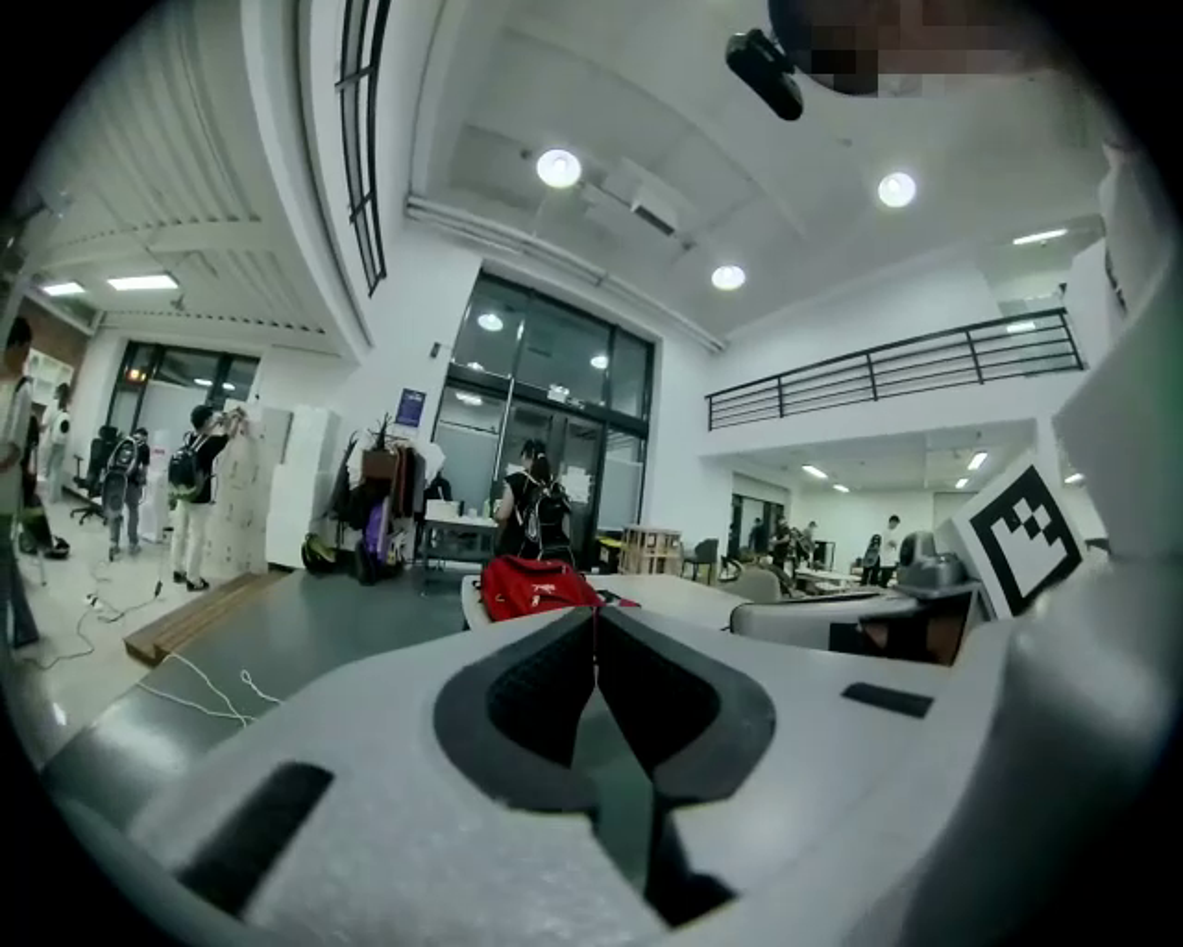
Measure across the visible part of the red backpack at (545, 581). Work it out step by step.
True size: about 33.0 cm
Endpoints: (480, 592), (582, 576)
Size in pixels = sqrt((582 - 480)^2 + (592 - 576)^2) = 103 px
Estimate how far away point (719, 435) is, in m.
4.851
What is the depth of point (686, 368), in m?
5.003
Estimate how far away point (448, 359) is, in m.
3.077
